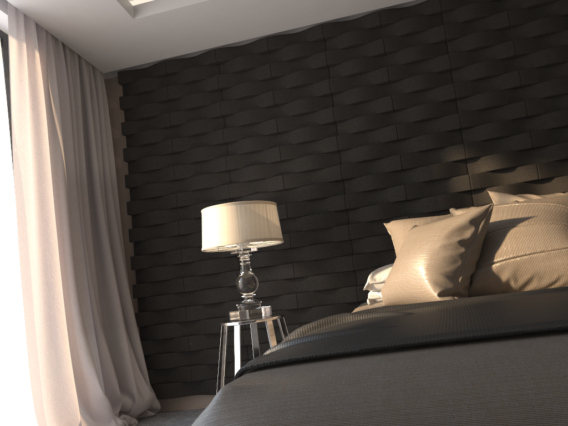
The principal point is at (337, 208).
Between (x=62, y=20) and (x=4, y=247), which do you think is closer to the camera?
(x=4, y=247)

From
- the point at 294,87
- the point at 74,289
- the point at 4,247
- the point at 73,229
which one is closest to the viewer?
the point at 4,247

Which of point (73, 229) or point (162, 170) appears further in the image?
point (162, 170)

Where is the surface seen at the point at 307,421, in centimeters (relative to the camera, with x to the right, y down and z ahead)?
(-6, 43, 97)

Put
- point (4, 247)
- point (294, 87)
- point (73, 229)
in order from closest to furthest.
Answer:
point (4, 247), point (73, 229), point (294, 87)

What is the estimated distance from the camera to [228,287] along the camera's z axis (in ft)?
10.9

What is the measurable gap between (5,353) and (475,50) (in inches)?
124

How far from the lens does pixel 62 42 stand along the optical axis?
325cm

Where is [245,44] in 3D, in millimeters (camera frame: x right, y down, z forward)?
(-660, -1173, 3500)

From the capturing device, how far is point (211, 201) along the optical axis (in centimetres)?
343

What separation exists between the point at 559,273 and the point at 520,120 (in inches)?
56.5

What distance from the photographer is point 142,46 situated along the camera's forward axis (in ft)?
11.1

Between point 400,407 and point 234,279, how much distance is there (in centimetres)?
249

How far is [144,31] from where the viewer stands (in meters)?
3.18

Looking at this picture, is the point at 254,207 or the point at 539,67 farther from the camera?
the point at 539,67

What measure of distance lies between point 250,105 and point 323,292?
1.40 meters

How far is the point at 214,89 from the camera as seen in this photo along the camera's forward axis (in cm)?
349

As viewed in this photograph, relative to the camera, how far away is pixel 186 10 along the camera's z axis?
3.01m

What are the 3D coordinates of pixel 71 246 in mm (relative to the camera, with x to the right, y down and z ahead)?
(-1543, 223, 2831)

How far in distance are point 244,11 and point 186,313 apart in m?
2.04

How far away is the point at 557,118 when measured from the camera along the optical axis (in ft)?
9.69

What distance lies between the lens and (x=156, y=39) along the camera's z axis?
330cm

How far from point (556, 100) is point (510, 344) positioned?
2.36 meters
